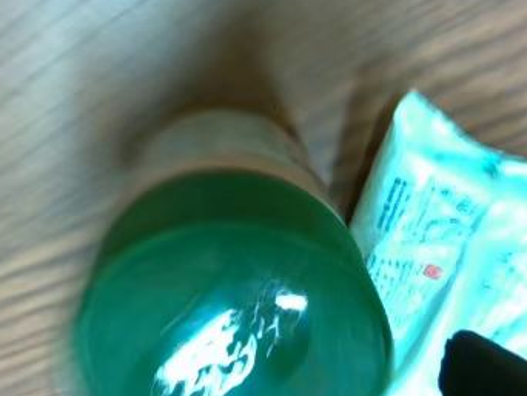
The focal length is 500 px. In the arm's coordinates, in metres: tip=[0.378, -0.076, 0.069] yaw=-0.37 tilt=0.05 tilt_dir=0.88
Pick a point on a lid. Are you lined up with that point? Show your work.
Lid: pixel (234, 336)
Where the gripper would land: (204, 354)
Offset right in the picture ~ 0.005 m
Offset up in the picture ~ 0.008 m
Picture right, in the arm's axes = (cos(yaw), sin(yaw)) = (cos(-0.37), sin(-0.37)) = (0.932, -0.362)
Picture up, in the arm's axes = (-sin(yaw), cos(yaw)) = (0.362, 0.932)
Move = offset right * picture right + offset up * picture up = 0.005 * (0.932, -0.362) + 0.008 * (0.362, 0.932) = (0.008, 0.006) m
Goal = tip + move = (0.378, -0.076) + (0.008, 0.006) = (0.386, -0.070) m
Length of the move = sqrt(0.008**2 + 0.006**2) = 0.010 m
Lined up (within 0.02 m)? 0.010 < 0.02, so yes
